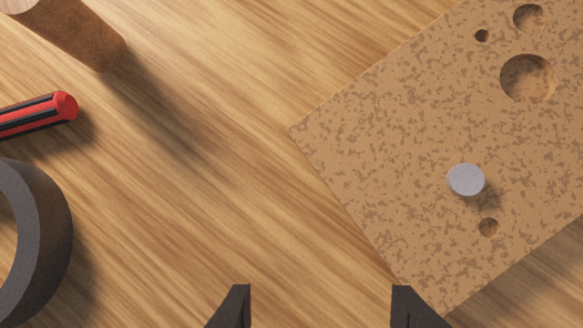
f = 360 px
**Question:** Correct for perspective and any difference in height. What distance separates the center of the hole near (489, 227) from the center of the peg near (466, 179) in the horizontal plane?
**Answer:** Roughly 0.025 metres

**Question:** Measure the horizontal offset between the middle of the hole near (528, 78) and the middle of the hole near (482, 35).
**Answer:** Roughly 0.032 metres

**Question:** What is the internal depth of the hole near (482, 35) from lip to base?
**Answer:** Roughly 0.005 metres

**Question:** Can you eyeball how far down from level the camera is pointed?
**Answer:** Roughly 78 deg

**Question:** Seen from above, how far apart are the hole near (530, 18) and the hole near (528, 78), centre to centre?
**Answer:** Roughly 0.033 metres

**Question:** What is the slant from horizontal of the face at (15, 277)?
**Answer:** Roughly 0 deg

